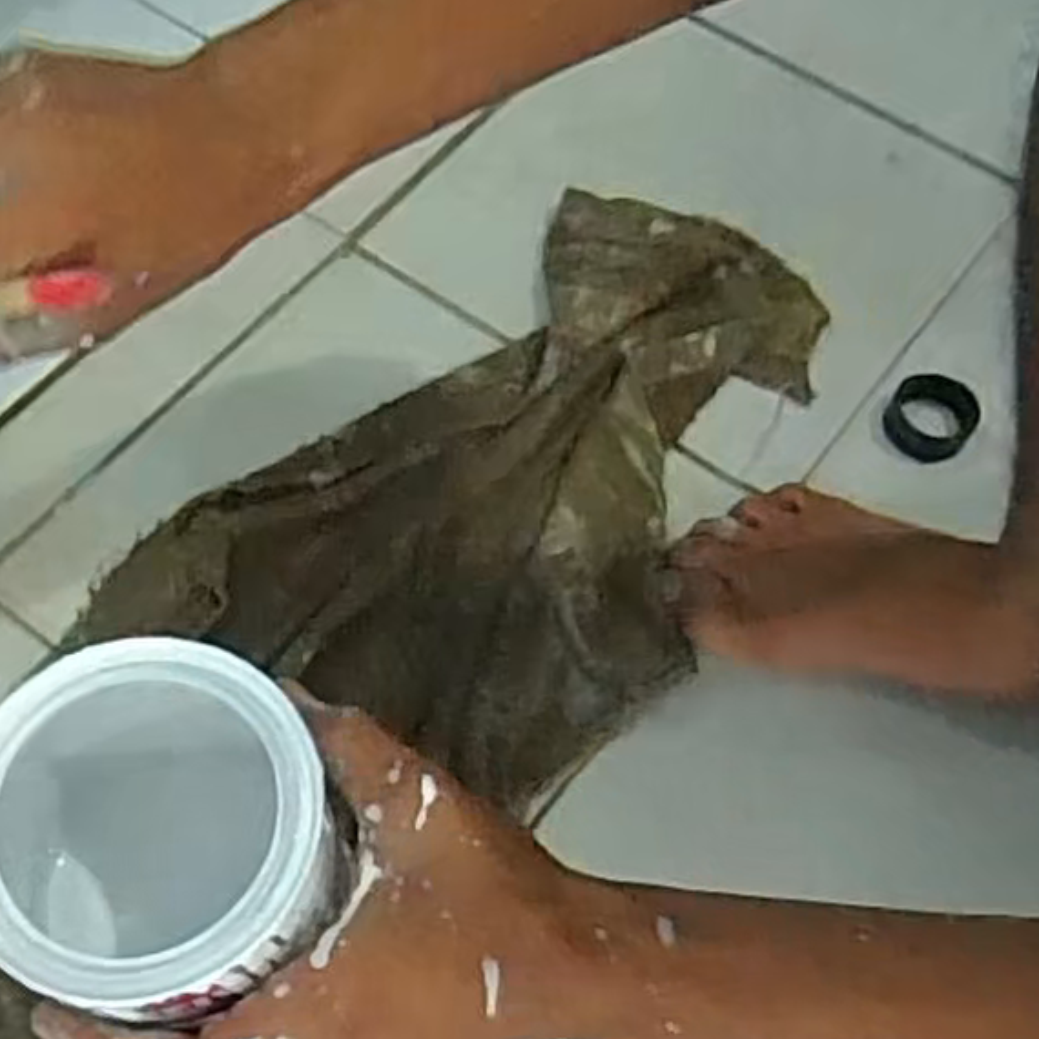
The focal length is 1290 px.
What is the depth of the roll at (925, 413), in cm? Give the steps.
Opposite edges: (880, 417), (982, 417)
Real size: about 5.7 cm
Size in the image = 982 - 880 = 102 px
Depth = focal length * real size / size in the image = 1290 * 5.7 / 102 = 72.1 cm
